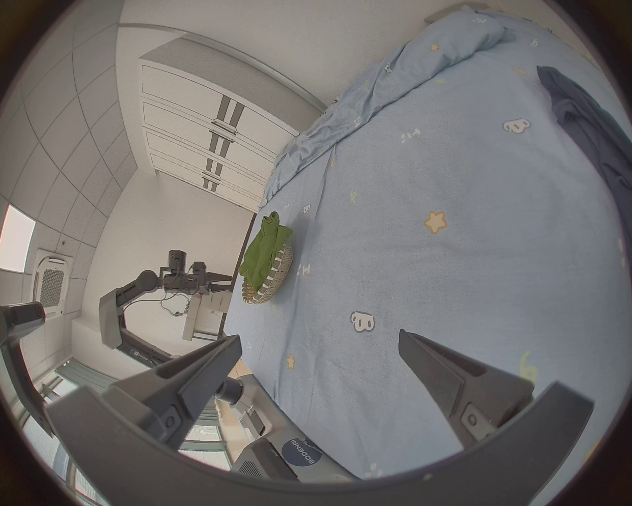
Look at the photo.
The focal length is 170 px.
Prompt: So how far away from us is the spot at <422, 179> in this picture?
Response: 26.2 centimetres

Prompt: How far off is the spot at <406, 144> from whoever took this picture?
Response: 31.5 centimetres

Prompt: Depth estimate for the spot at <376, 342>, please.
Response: 23.8 centimetres

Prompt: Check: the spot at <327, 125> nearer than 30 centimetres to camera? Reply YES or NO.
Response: NO

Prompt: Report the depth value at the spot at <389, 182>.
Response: 32.8 centimetres

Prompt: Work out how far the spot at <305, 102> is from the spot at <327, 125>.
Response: 107.3 centimetres

